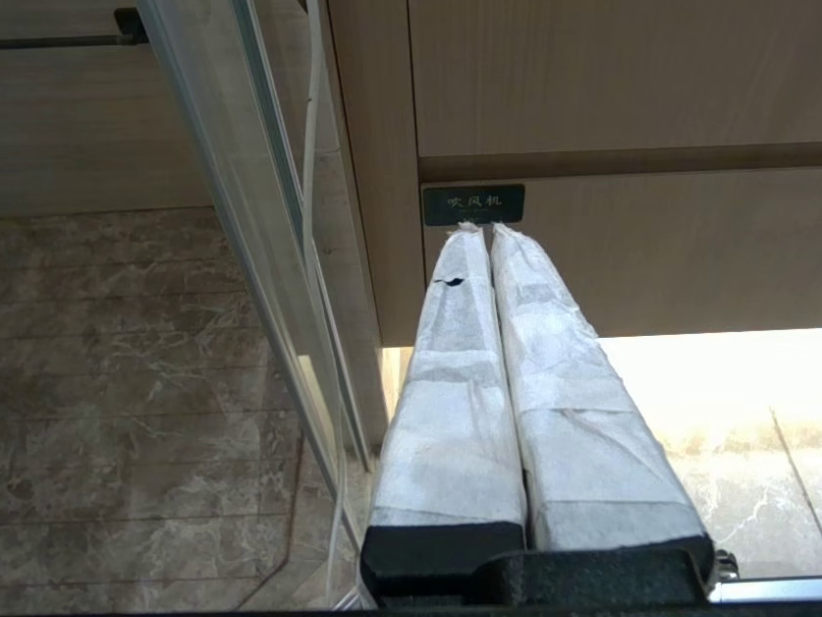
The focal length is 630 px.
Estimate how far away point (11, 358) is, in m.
1.009
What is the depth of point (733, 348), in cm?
104.5
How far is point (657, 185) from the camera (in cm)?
61.1
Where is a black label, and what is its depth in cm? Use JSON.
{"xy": [474, 202], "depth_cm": 62.0}
